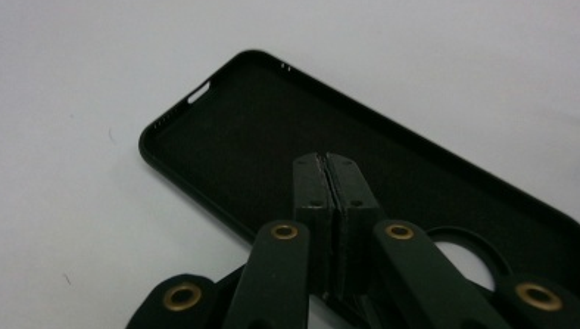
Identify whichever of the surface at (543, 263) and the surface at (511, 28) lies farther from the camera.

surface at (511, 28)

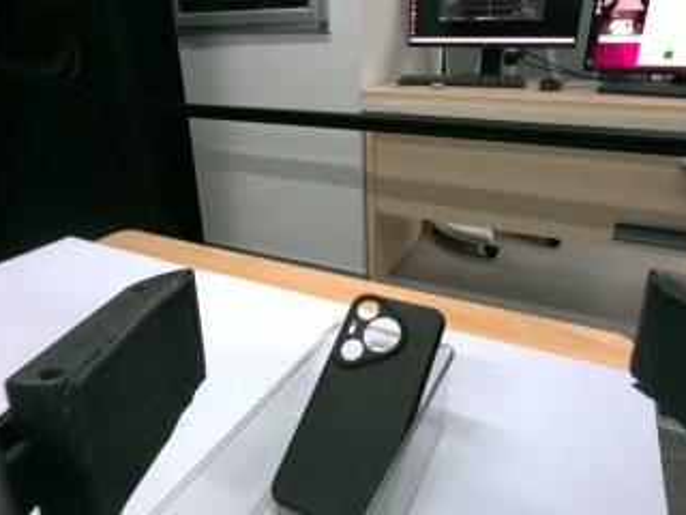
Identify whichever of the surface at (654, 26) and the surface at (305, 417) lies farther from the camera.

surface at (654, 26)

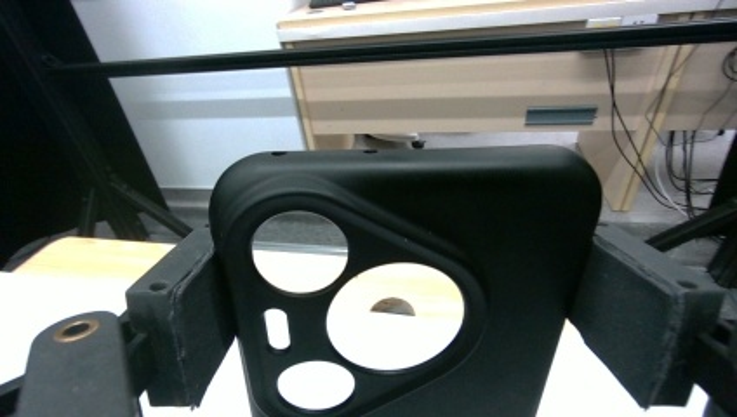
Identify whichever of the surface at (588, 197) and the black phone case near (409, 287) lies farther from the camera.

black phone case near (409, 287)

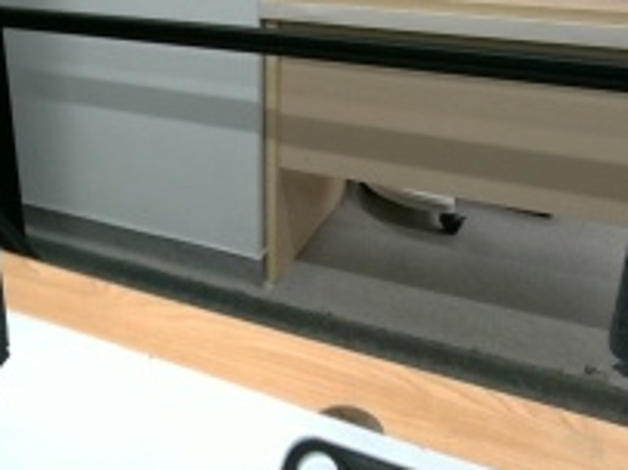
Identify whichever of the black crossbar near (397, 51) and the wooden desk near (586, 125) lies farther from the camera.

wooden desk

